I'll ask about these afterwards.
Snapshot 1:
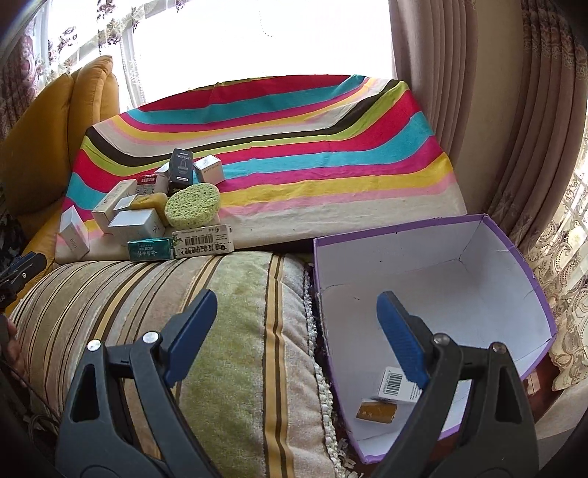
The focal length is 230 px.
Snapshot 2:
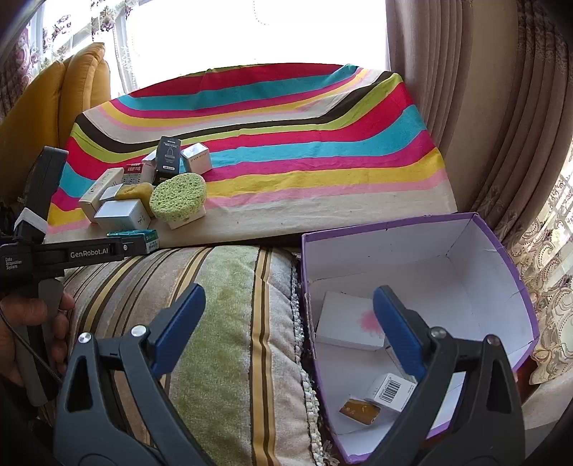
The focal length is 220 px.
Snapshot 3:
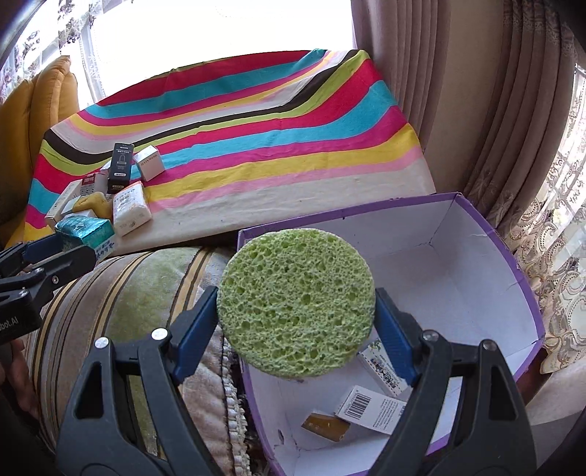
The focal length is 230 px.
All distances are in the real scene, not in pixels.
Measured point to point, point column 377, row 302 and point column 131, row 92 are 85.1 cm apart.
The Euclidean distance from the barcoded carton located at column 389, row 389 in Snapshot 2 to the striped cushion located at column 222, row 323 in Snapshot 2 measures 20.2 cm.
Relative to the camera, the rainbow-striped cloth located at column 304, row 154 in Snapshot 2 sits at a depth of 38.1 cm.
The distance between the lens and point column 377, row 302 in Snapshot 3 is 9.6 cm.
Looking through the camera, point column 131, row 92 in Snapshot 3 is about 49.0 cm away.
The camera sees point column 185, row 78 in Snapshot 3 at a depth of 52.2 cm.
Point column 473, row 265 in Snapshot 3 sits 24.7 cm from the camera.
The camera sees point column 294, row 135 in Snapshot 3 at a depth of 37.3 cm.
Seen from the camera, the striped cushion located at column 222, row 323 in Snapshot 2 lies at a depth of 13.9 cm.
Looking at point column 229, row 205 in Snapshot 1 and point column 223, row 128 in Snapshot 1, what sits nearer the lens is point column 229, row 205 in Snapshot 1.
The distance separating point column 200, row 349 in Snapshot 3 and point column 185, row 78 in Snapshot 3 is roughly 74.1 cm.
